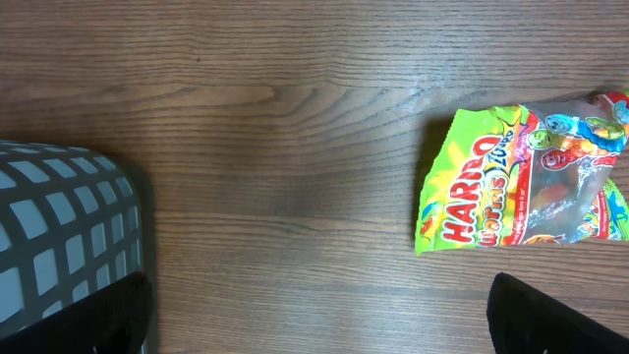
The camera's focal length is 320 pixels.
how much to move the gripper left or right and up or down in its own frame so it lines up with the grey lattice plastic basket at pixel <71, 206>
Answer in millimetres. 157 millimetres left, 33 millimetres down.
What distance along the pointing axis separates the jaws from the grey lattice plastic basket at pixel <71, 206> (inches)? ~4.1 inches.
